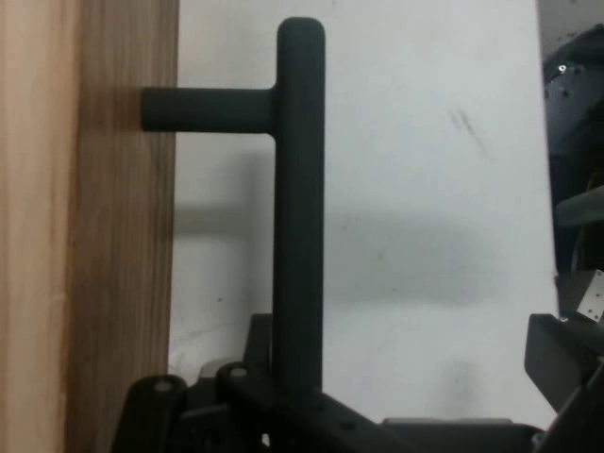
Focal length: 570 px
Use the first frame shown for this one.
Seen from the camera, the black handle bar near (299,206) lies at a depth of 141 mm.
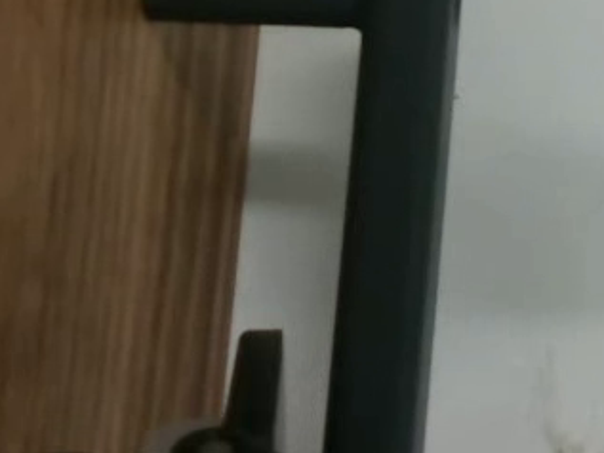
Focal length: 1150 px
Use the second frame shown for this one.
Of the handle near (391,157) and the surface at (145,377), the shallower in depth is the handle near (391,157).
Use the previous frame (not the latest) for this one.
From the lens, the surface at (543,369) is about 162 mm away.
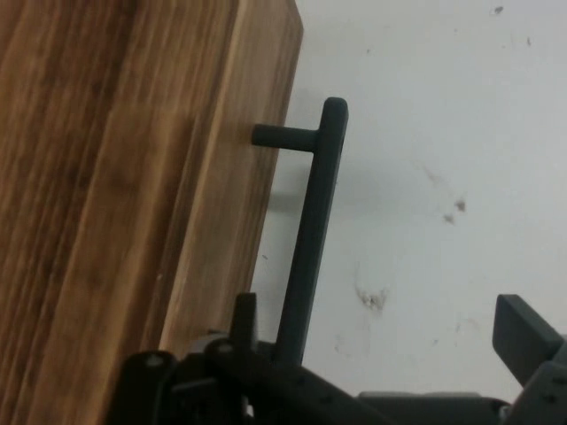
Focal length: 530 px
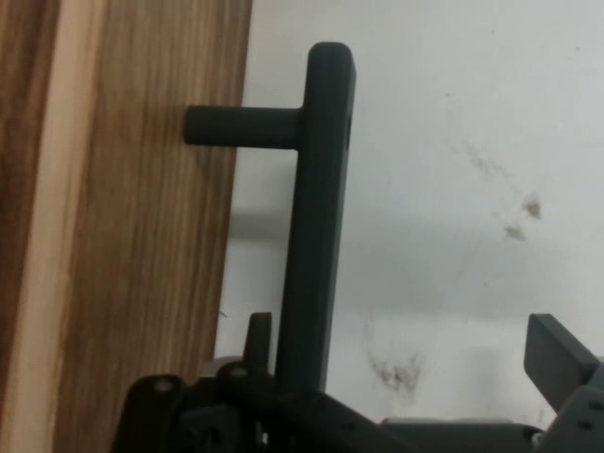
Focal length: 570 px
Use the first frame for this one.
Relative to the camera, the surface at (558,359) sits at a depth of 149 mm.
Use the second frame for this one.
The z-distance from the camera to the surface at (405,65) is 188 mm.
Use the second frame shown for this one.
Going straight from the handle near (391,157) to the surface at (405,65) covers 15 mm.
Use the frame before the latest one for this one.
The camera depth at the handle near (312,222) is 311 mm.
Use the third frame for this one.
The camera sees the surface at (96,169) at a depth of 271 mm.
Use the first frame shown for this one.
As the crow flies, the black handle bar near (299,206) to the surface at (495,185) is 136 mm.
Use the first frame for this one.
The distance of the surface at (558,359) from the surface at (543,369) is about 14 mm.
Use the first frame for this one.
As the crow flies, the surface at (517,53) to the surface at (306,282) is 173 mm.
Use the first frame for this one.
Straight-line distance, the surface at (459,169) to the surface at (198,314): 128 mm.
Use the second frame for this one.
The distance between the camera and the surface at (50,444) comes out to 189 mm.
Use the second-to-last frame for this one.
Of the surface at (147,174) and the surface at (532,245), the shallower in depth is the surface at (147,174).
